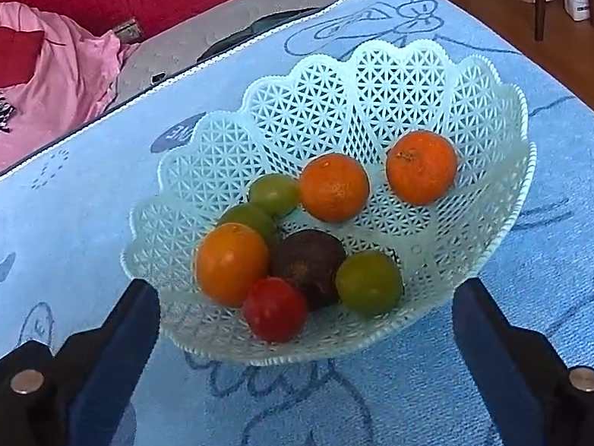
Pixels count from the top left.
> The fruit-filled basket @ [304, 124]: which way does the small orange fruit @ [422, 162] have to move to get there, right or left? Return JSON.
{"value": "left"}
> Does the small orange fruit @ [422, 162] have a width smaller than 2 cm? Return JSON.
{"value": false}
